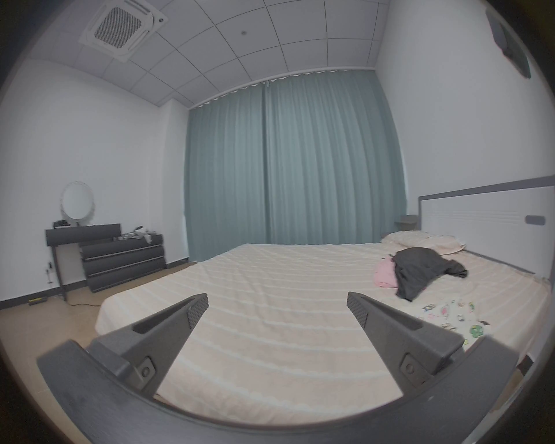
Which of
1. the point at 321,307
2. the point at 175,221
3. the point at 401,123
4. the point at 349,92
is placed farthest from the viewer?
the point at 175,221

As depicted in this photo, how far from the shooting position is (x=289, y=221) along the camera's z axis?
1834mm

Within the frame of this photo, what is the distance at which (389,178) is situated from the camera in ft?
5.079

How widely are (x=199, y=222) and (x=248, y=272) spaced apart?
173.1 centimetres

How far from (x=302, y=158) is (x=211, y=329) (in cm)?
185.9

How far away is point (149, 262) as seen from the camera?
1.658 meters

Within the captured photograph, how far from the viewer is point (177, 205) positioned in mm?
2150

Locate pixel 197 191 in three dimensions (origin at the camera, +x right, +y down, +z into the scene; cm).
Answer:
(-125.3, -47.9, 217.8)

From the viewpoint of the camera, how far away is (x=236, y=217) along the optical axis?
199.7 centimetres

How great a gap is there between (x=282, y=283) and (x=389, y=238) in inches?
47.98

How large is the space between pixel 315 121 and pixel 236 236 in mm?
1866

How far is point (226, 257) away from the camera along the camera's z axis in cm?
115.1

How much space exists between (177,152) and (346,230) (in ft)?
9.330

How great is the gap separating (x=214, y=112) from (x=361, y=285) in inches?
118.66

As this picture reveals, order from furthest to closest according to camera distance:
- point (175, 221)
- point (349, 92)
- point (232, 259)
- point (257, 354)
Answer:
point (175, 221), point (349, 92), point (232, 259), point (257, 354)

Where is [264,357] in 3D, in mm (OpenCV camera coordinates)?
(-29, 312, 271)

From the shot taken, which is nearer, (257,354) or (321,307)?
(257,354)

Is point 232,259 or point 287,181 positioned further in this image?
point 287,181

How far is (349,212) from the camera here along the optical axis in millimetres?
1644

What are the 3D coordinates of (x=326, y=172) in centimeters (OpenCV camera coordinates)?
(59.7, -59.4, 169.4)

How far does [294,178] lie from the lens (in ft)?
5.886

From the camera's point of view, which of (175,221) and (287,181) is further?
(175,221)

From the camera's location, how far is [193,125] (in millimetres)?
2222
